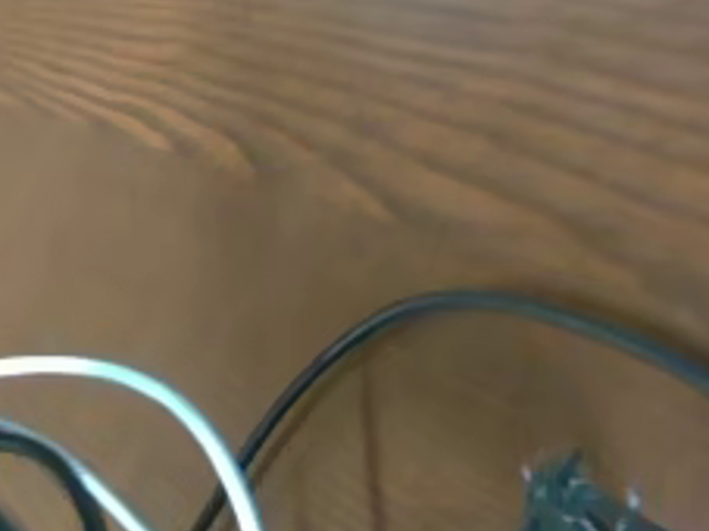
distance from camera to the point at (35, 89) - 54.2 cm
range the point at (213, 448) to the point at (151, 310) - 8.0 cm
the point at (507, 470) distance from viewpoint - 27.7 cm
